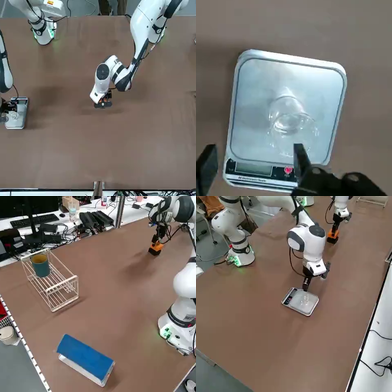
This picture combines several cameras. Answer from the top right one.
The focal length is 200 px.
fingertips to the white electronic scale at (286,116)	11 cm.
